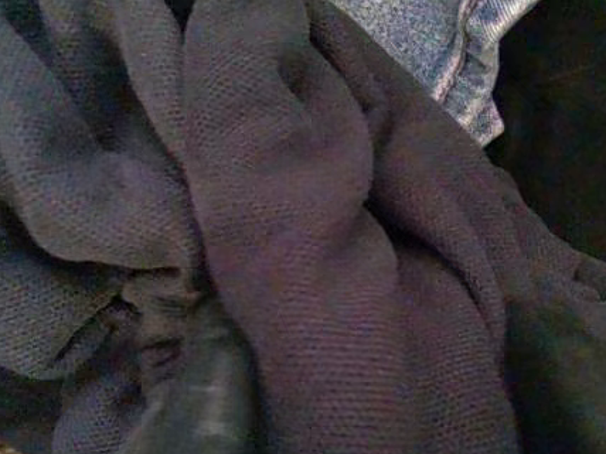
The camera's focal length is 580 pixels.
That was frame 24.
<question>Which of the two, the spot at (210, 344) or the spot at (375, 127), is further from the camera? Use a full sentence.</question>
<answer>Between the spot at (375, 127) and the spot at (210, 344), the one that lies farther from the camera is the spot at (375, 127).</answer>
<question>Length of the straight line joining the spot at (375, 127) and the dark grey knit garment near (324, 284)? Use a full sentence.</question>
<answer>The spot at (375, 127) and the dark grey knit garment near (324, 284) are 1.5 inches apart.</answer>
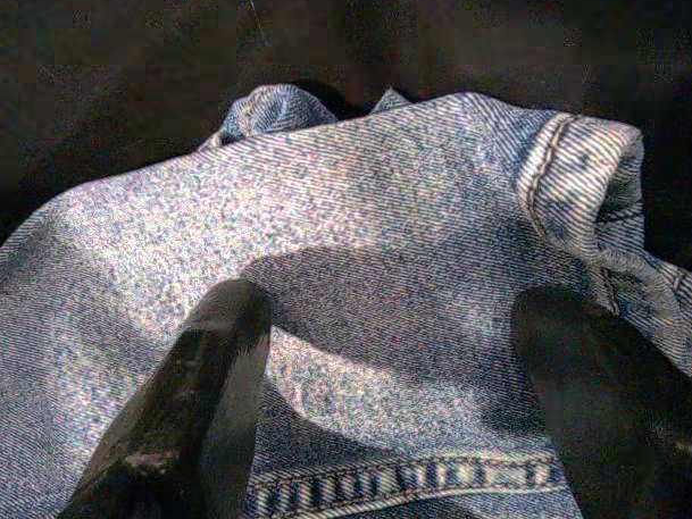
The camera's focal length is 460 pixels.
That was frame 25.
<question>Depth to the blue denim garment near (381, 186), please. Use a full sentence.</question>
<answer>The photo places the blue denim garment near (381, 186) at a depth of 4.0 inches.</answer>
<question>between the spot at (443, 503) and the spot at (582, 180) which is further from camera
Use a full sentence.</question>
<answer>In this photo, of the spot at (443, 503) and the spot at (582, 180), the more distant one is the spot at (443, 503).</answer>
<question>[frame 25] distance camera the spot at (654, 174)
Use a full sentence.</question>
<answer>As far as I can tell, the spot at (654, 174) is 4.1 inches from the camera.</answer>
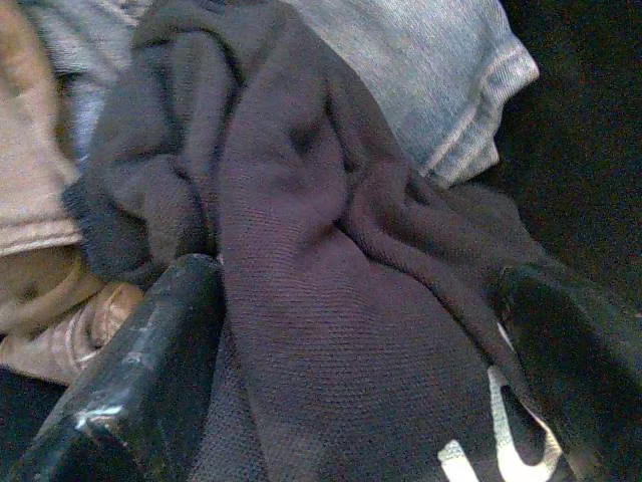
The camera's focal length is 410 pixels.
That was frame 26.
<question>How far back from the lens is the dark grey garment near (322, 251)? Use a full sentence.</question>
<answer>In this image, the depth of the dark grey garment near (322, 251) is roughly 3.4 inches.</answer>
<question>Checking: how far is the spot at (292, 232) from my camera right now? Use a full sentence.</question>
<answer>Relative to the camera, the spot at (292, 232) sits at a depth of 3.3 inches.</answer>
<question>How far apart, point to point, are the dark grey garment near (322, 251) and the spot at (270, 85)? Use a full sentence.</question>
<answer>From the dark grey garment near (322, 251) to the spot at (270, 85) it is 1.8 inches.</answer>
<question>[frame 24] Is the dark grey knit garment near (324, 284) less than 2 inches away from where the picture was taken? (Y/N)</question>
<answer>N</answer>
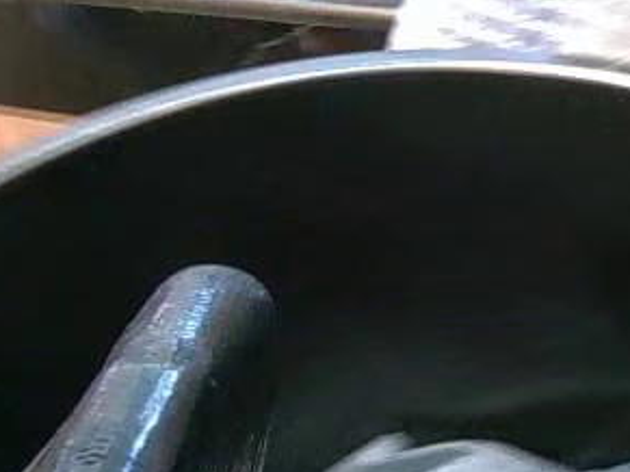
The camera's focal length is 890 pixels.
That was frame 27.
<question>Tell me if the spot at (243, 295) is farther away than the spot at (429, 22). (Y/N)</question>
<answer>N</answer>
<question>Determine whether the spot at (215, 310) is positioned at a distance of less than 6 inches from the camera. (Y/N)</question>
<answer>Y</answer>
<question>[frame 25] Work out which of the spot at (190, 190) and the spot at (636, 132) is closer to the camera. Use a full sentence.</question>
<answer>Of the spot at (190, 190) and the spot at (636, 132), nearest the camera position is the spot at (636, 132).</answer>
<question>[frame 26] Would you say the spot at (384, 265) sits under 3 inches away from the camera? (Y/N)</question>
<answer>N</answer>
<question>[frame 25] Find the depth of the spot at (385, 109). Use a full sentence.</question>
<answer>From the lens, the spot at (385, 109) is about 4.2 inches away.</answer>
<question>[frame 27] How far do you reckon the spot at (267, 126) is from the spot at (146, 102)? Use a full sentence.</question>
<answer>The spot at (267, 126) and the spot at (146, 102) are 1.2 inches apart.</answer>
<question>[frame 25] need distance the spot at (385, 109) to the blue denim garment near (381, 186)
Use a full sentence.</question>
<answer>Measured point to point, the spot at (385, 109) and the blue denim garment near (381, 186) are 0.7 inches apart.</answer>
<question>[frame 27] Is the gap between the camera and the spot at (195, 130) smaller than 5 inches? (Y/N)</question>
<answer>N</answer>
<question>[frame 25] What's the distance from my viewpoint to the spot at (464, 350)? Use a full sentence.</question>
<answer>From the lens, the spot at (464, 350) is about 4.1 inches away.</answer>
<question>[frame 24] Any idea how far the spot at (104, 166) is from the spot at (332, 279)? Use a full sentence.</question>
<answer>The distance of the spot at (104, 166) from the spot at (332, 279) is about 1.5 inches.</answer>
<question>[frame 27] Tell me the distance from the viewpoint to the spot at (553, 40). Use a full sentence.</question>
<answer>The estimated depth of the spot at (553, 40) from the camera is 8.7 inches.</answer>
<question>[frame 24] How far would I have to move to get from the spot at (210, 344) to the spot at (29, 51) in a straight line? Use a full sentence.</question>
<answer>Measured point to point, the spot at (210, 344) and the spot at (29, 51) are 2.1 inches apart.</answer>
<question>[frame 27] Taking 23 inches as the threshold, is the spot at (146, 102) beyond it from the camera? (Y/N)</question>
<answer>N</answer>
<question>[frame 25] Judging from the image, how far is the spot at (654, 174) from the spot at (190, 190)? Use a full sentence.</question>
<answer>The spot at (190, 190) lies at a distance from the spot at (654, 174) of about 4.2 inches.</answer>
